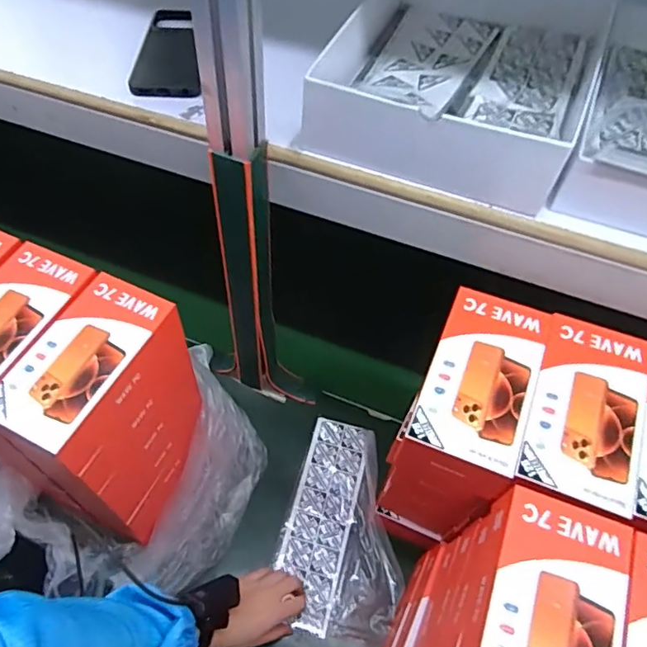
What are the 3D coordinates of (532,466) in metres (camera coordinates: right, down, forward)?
(0.171, 0.120, 0.437)

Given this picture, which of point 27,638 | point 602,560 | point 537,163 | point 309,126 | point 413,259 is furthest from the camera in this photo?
point 413,259

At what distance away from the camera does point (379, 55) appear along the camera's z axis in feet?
2.075

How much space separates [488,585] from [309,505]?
0.377m

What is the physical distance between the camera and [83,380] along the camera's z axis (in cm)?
45.4

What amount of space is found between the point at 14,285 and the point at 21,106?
240 mm

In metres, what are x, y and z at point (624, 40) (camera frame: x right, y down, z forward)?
(0.320, -0.298, 0.644)

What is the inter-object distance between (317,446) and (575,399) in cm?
40.3

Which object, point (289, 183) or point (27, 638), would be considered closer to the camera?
point (27, 638)

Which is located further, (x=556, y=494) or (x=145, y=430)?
(x=145, y=430)

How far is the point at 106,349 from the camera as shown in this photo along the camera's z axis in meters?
0.474

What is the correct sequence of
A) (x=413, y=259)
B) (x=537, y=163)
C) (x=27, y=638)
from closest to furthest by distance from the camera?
1. (x=27, y=638)
2. (x=537, y=163)
3. (x=413, y=259)

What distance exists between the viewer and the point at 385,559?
69.2cm

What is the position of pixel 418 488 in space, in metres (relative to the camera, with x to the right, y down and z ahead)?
(0.106, 0.187, 0.580)

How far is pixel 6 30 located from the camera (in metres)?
0.795

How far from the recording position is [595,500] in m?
0.424

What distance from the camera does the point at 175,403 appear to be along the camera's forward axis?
59.0cm

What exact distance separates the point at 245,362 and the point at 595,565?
544 mm

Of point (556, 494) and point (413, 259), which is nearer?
point (556, 494)

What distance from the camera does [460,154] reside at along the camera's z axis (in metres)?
0.493

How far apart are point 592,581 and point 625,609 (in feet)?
0.090

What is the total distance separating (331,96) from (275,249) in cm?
32.8

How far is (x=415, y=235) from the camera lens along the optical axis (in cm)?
55.2
